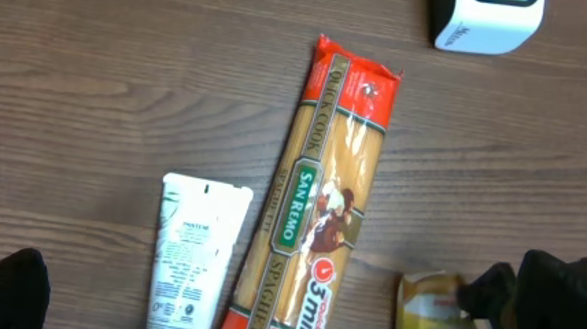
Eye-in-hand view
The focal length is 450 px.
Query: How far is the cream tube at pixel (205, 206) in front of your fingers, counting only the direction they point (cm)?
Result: 22.8 cm
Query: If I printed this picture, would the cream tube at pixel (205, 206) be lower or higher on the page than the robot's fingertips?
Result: higher
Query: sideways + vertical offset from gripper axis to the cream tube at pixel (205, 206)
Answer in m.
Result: left 0.058 m, down 0.156 m
